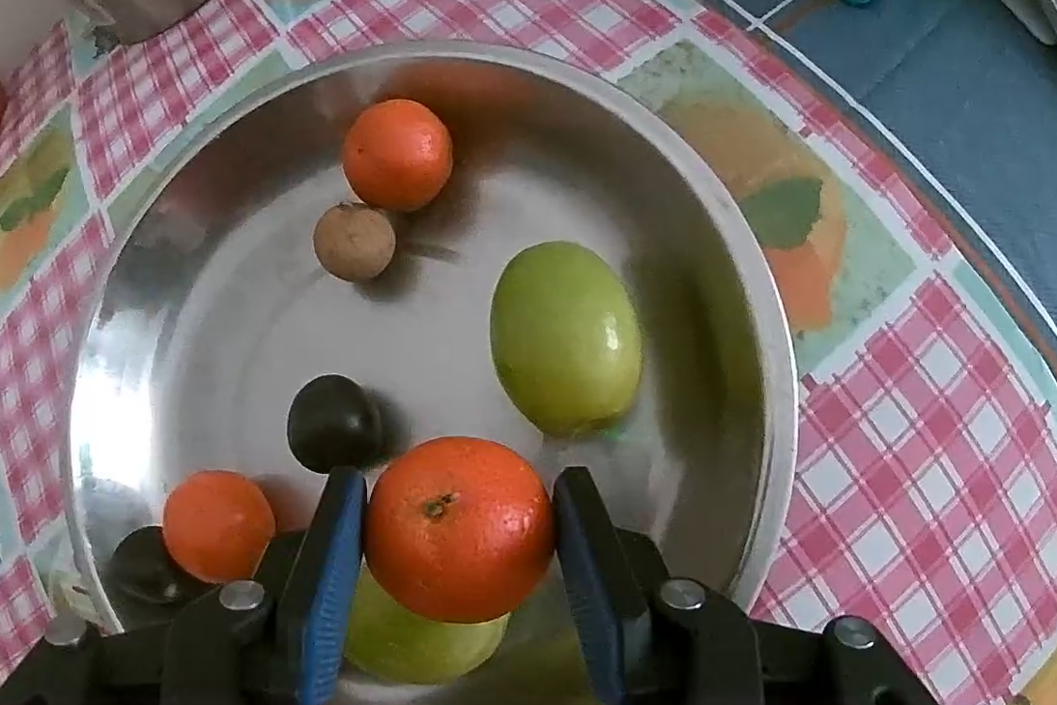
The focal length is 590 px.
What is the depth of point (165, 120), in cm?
25.4
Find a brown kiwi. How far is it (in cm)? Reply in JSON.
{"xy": [355, 243], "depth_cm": 17.9}
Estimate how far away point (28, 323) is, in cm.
25.6
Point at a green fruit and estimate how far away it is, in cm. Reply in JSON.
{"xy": [419, 637], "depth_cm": 13.1}
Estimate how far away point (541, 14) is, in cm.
20.7
